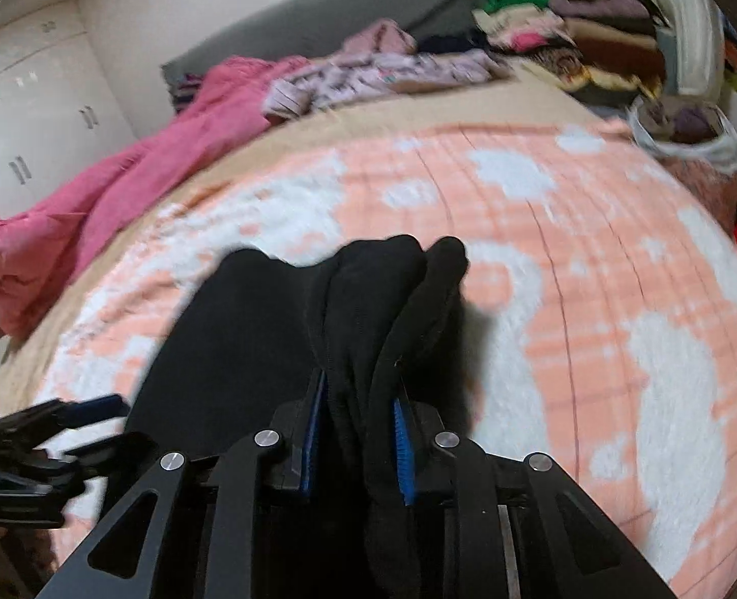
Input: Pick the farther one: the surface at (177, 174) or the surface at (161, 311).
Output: The surface at (177, 174) is more distant.
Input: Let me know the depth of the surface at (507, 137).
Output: 38.8 centimeters from the camera.
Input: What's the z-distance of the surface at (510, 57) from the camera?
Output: 97.8 centimeters or so.
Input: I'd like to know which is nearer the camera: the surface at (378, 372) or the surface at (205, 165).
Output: Pretty sure it's the surface at (378, 372).
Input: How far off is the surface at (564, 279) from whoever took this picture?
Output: Approximately 20.0 centimeters.
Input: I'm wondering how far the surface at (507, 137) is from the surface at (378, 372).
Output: Somewhere around 43.9 centimeters.
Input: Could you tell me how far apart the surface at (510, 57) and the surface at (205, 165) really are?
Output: I'd say 133.5 centimeters.
